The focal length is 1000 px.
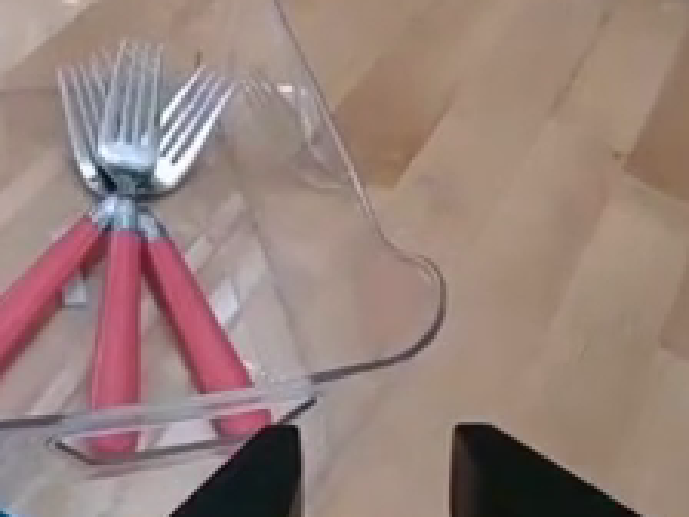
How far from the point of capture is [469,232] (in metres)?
0.47

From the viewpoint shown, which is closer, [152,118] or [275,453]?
[275,453]

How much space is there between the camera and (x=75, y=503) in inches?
13.59

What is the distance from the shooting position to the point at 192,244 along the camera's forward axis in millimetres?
431

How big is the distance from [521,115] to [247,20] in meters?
0.16

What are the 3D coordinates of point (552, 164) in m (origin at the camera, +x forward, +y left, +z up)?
(0.517, -0.104, 0.047)

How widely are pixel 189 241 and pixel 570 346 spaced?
0.17 meters

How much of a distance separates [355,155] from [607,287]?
13.4cm

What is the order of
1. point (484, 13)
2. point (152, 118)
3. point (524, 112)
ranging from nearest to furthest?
1. point (152, 118)
2. point (524, 112)
3. point (484, 13)

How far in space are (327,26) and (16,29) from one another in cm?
16.9

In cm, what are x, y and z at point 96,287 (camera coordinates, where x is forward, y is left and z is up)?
(40.1, 10.2, -1.2)

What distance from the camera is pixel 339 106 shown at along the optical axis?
1.673ft

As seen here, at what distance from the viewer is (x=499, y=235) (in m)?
0.48

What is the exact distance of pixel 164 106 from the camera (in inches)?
18.45

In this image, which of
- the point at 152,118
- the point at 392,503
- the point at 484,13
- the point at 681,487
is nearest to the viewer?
the point at 392,503

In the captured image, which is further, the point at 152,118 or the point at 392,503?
the point at 152,118

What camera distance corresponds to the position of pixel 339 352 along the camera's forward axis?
413 millimetres

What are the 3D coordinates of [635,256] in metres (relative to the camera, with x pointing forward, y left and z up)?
(0.486, -0.138, 0.000)

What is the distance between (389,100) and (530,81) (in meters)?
0.09

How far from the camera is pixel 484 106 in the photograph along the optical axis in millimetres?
536

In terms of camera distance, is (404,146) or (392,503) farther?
(404,146)

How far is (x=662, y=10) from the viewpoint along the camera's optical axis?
0.63 m

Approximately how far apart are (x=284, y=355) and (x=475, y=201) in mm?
137
